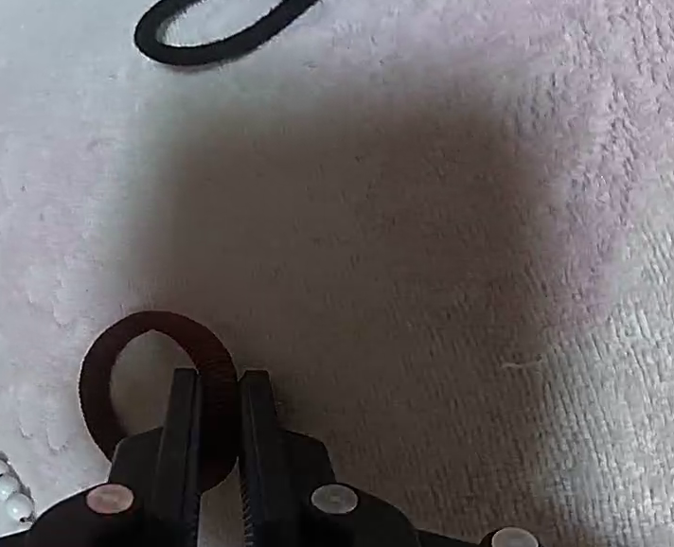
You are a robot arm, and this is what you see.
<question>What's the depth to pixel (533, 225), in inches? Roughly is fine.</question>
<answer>4 in</answer>
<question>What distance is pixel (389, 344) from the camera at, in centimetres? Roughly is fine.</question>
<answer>12 cm</answer>
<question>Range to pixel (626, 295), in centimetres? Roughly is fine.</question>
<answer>10 cm</answer>
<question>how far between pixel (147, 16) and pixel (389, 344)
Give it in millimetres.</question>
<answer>114 mm</answer>
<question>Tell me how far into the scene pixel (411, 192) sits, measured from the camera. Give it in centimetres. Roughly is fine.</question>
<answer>12 cm</answer>
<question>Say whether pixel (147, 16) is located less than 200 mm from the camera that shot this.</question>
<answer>yes</answer>
